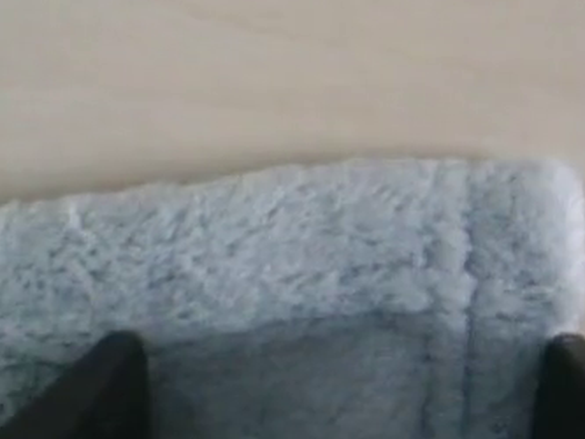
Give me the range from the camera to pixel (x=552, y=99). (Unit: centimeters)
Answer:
11.4 cm
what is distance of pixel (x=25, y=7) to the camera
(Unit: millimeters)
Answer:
119 mm
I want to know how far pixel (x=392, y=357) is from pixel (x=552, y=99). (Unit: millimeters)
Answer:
41 mm
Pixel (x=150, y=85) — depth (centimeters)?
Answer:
11.9 cm
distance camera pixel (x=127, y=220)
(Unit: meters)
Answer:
0.119 m
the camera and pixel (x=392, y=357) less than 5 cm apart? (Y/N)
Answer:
N
